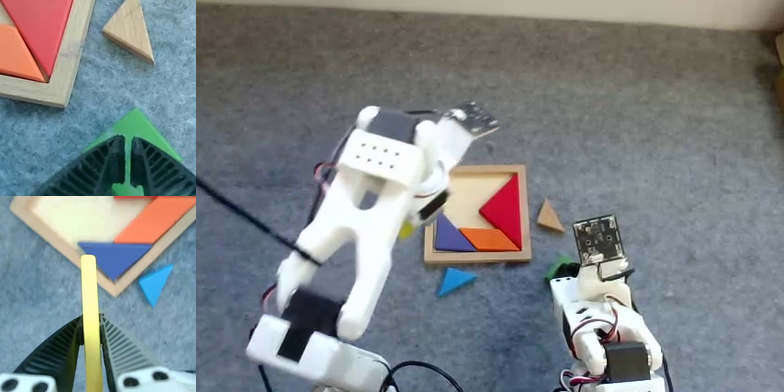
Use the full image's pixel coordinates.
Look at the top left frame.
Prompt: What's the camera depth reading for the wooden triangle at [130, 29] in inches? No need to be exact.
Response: approximately 6 inches

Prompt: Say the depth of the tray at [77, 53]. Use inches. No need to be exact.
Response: approximately 6 inches

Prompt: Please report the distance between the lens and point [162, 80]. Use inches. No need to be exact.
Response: approximately 6 inches

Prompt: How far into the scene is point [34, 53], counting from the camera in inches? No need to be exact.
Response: approximately 6 inches

